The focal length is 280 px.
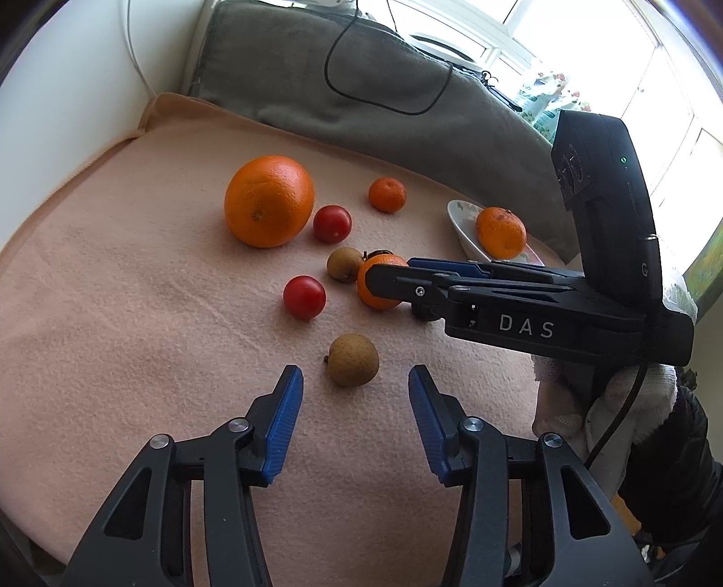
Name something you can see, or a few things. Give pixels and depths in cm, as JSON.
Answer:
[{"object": "brown longan", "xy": [353, 360], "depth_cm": 13.1}]

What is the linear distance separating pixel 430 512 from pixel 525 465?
76 mm

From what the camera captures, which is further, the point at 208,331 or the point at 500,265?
the point at 500,265

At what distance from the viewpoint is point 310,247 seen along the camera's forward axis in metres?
0.208

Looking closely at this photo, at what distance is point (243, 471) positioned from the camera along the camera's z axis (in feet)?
0.204

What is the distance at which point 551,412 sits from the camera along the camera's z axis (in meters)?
0.114

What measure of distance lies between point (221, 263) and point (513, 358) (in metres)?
0.238

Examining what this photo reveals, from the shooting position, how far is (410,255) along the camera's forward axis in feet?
0.827

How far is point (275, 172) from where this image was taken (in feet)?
0.509

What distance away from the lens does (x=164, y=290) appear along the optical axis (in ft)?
0.426

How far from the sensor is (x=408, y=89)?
283 mm

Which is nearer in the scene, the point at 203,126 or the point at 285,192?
the point at 285,192

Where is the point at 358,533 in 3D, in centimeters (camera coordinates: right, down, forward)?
(0.1, 10.4, 9.1)

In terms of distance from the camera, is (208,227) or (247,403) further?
(208,227)

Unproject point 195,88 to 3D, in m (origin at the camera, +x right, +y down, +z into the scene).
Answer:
(-0.221, -0.291, 0.249)

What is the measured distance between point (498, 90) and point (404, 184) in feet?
0.976

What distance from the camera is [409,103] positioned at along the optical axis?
29.8 centimetres

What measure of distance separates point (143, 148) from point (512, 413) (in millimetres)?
432
